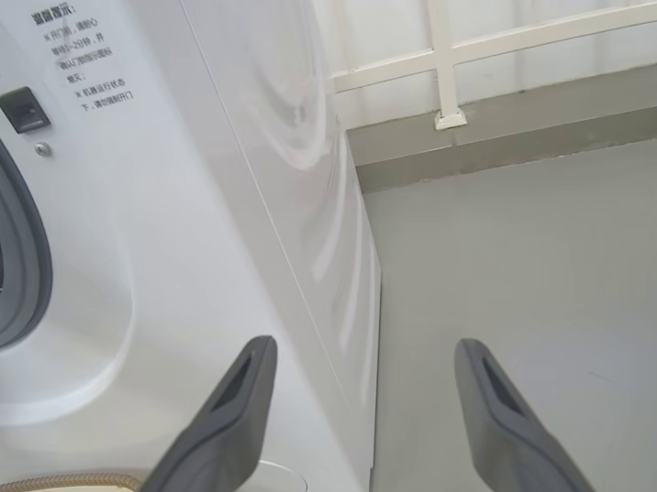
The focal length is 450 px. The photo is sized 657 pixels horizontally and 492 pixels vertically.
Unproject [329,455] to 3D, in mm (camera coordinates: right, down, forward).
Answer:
(3, 188, 391)

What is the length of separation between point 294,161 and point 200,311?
0.147m

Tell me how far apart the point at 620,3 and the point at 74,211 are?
102.9 cm

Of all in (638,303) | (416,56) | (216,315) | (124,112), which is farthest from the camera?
(416,56)

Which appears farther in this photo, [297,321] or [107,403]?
[107,403]

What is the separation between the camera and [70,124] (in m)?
0.236

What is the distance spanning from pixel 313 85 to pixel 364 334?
291 mm

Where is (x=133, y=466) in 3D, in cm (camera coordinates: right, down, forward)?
(-19.2, 22.0, 44.1)

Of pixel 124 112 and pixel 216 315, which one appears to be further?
pixel 216 315

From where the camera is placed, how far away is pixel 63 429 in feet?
1.355

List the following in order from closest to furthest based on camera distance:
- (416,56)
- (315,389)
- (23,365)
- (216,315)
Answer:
(216,315) → (315,389) → (23,365) → (416,56)

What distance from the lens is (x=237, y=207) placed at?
267 millimetres

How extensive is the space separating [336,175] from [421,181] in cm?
50.5

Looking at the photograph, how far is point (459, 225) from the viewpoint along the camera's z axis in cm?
82.5

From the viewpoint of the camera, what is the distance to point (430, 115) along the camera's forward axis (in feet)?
3.501

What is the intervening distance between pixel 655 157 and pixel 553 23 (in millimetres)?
323

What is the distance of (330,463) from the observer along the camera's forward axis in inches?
15.66

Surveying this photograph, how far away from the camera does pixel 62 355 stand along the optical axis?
0.381 meters

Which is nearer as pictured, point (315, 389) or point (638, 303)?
point (315, 389)

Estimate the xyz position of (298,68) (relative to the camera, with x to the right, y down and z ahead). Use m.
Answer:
(-0.025, -0.165, 0.430)

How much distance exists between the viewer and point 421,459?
0.482 metres

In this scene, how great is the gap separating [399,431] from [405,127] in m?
0.746

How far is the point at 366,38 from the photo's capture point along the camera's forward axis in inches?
36.87
